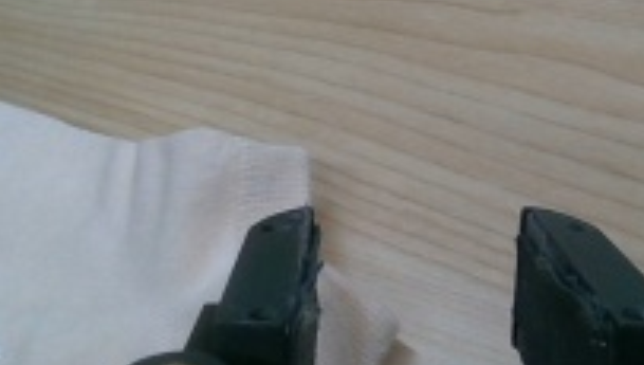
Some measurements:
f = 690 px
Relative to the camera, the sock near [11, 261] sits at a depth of 17.7 centimeters.
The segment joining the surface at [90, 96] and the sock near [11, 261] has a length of 6.9 centimeters.
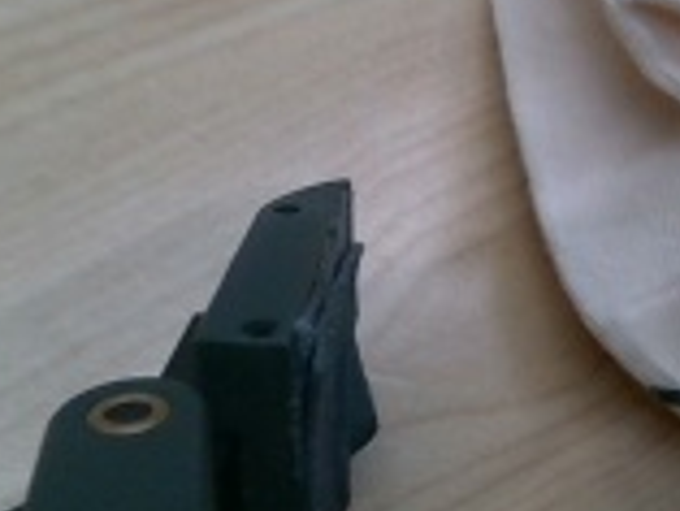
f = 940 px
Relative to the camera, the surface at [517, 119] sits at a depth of 12.6 centimeters.
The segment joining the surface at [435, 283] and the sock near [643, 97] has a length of 3.6 centimeters.
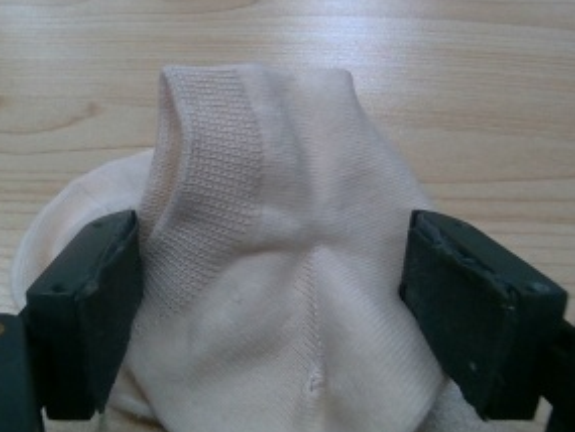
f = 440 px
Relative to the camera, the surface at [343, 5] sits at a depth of 17.1 centimeters.
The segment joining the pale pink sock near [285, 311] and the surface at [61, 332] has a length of 4.3 centimeters.
